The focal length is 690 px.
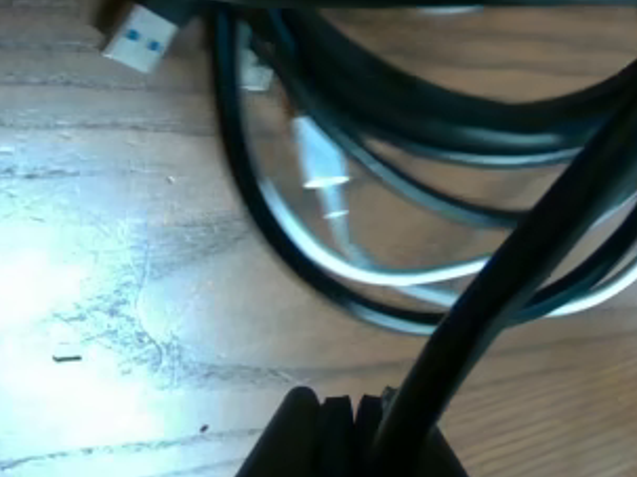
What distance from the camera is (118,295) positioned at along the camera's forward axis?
0.552 feet

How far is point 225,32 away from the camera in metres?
0.147

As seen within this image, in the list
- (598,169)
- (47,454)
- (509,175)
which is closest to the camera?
(598,169)

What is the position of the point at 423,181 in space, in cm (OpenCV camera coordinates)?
(3.0, -1.6, 19.0)

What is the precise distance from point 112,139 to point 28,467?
8.8cm

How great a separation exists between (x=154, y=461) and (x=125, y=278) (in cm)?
5.8

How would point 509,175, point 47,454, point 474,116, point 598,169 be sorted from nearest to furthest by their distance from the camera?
point 598,169, point 474,116, point 47,454, point 509,175

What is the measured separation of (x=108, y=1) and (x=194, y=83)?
2.5 cm

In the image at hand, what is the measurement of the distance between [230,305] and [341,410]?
0.101 meters

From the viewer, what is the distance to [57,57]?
0.457 ft

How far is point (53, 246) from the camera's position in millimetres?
156

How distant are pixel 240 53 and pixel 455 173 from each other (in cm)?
7.5

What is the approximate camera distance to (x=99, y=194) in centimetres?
15.5

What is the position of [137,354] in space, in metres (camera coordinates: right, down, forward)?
(-0.045, 0.029, 0.178)

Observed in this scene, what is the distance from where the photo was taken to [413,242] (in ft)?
0.655

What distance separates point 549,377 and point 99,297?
169 millimetres

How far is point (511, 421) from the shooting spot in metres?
0.257

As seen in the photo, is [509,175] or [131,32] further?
[509,175]

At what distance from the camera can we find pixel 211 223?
0.170 metres

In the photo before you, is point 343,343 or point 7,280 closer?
point 7,280

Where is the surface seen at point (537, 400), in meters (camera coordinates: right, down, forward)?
(0.083, 0.061, 0.259)

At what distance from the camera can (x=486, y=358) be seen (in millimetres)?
235

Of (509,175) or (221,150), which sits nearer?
(221,150)
